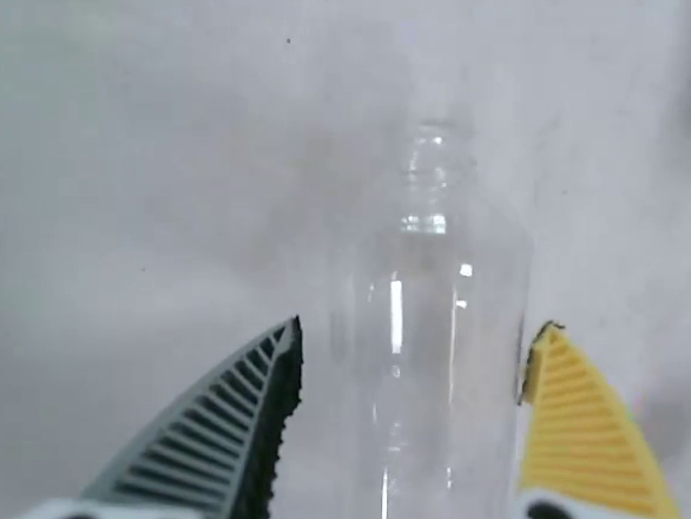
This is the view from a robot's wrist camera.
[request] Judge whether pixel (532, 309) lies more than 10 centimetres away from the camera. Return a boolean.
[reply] True
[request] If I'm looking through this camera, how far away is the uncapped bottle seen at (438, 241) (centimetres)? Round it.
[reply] Around 13 centimetres
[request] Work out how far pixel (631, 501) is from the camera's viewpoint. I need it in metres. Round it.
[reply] Around 0.08 metres
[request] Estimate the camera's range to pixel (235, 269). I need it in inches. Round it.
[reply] Around 5 inches
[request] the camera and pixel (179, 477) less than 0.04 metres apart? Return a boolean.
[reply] False
